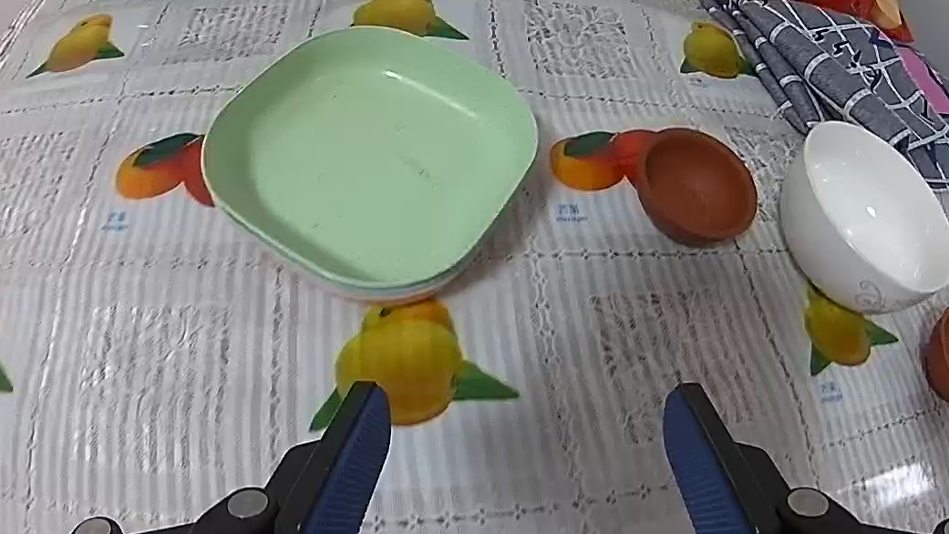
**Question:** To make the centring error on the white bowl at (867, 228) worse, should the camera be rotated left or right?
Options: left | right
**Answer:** left

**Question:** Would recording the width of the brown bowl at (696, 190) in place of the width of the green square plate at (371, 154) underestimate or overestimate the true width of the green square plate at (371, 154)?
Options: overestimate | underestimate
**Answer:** underestimate

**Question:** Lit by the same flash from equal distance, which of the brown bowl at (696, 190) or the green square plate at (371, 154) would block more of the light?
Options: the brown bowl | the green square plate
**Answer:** the green square plate

